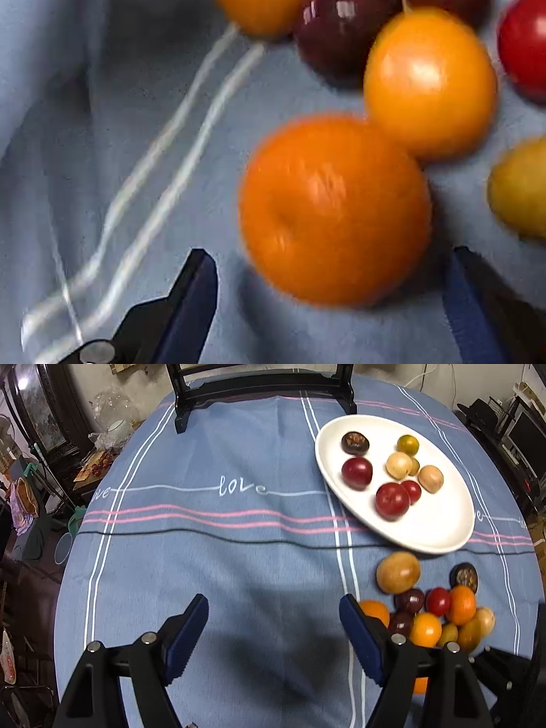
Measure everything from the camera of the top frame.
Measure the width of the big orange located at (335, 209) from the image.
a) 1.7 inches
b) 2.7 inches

a

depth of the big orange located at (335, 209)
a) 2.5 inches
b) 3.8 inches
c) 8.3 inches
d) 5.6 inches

b

